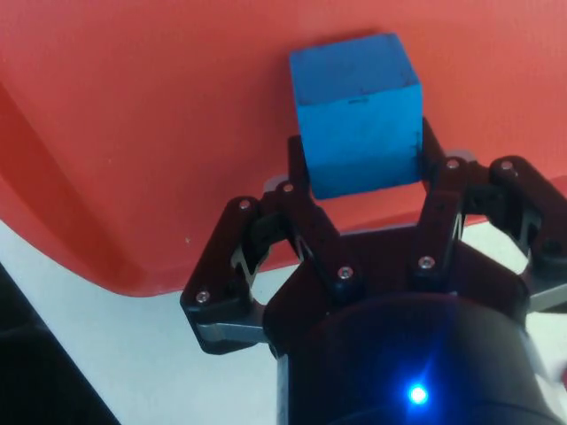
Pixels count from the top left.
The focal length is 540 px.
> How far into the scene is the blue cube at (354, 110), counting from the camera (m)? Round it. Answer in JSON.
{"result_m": 0.19}
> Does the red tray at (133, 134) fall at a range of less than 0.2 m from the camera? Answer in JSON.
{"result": false}
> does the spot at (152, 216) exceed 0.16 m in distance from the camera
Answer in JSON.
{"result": true}
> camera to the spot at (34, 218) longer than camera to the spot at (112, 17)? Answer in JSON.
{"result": true}
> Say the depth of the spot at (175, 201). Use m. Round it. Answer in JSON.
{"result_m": 0.33}
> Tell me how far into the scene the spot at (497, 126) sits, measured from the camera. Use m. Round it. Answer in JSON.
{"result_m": 0.29}
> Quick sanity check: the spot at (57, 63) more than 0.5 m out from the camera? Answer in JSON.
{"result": false}
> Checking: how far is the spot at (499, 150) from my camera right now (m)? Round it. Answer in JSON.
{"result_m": 0.30}
